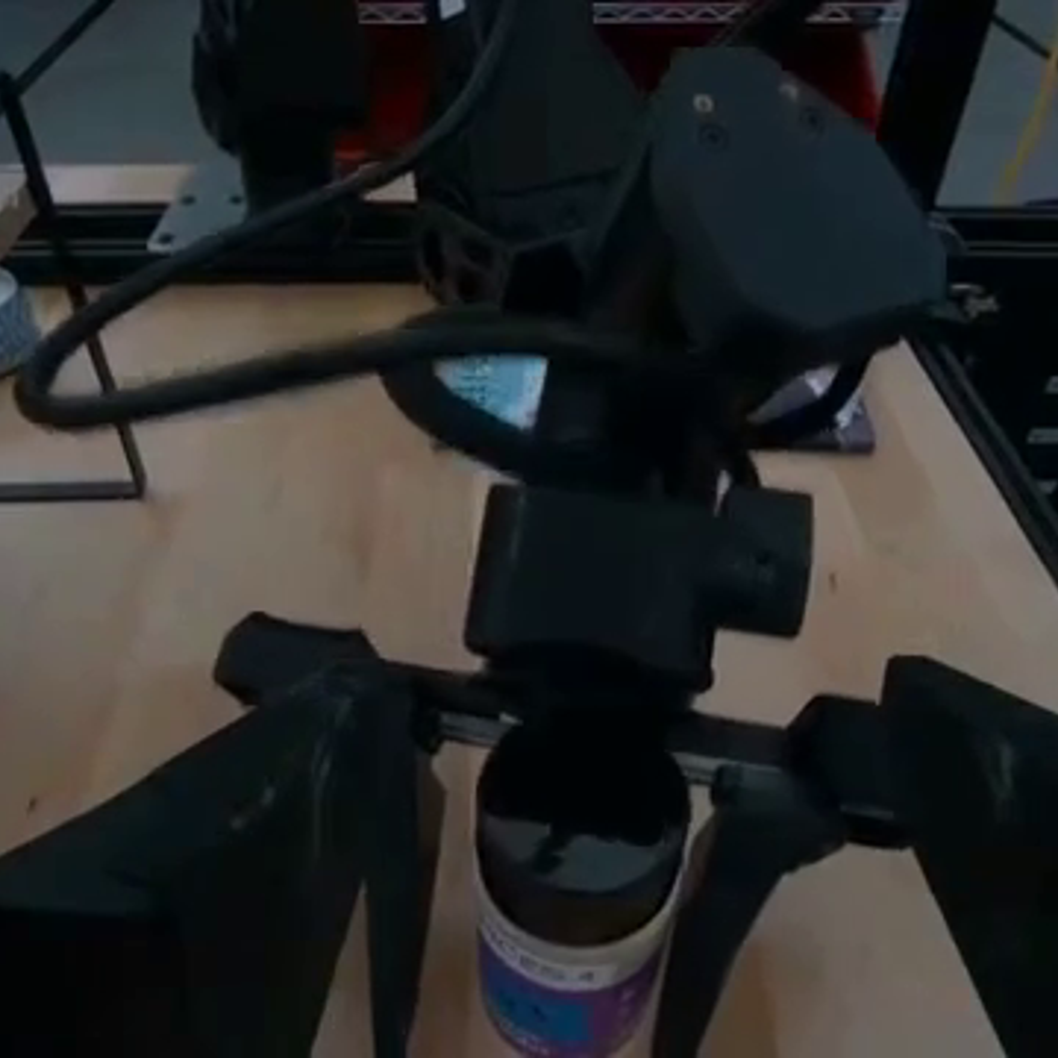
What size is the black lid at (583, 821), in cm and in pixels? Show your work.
Real size ≈ 4.6 cm
Opposite edges: (583, 715), (583, 944)
Apparent size = 944 - 715 = 229 px
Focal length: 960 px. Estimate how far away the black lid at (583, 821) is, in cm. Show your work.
Distance from the camera = focal length × real size / apparent size = 960 × 4.6 / 229 = 19.3 cm
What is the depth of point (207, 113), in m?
0.519
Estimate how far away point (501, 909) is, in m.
0.199
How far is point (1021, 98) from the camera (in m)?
3.080
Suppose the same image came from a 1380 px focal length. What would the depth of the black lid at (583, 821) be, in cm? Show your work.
Distance from the camera = focal length × real size / apparent size = 1380 × 4.6 / 229 = 27.7 cm
